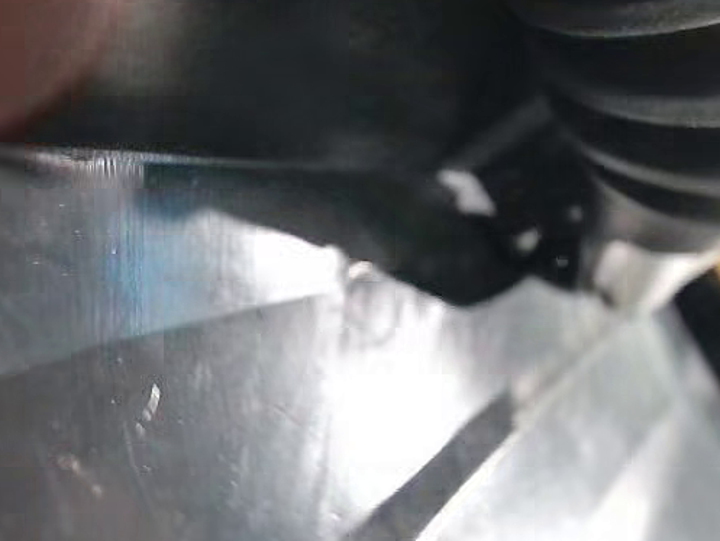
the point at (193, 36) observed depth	6.4 cm.
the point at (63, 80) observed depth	6.3 cm.
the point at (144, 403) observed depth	6.5 cm.
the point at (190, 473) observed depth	6.6 cm.
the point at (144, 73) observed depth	6.6 cm.
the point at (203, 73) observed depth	6.8 cm.
